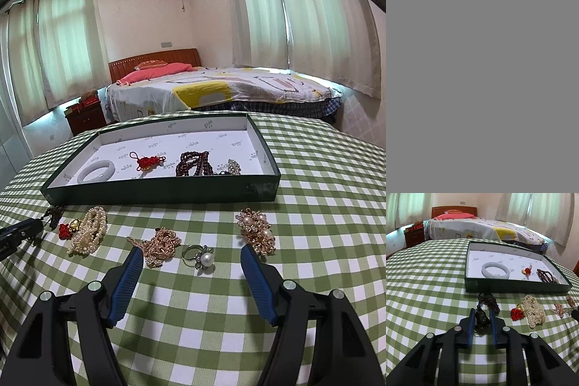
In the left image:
Farther one, pixel (143, 164) or pixel (213, 212)? Answer: pixel (143, 164)
Tell me if pixel (305, 153) is farther away than pixel (77, 133). Answer: Nope
Range to pixel (168, 261), in inches? Just the number. Answer: 5.8
distance from pixel (143, 164) to pixel (213, 212), in inches? Just the number. Answer: 5.0
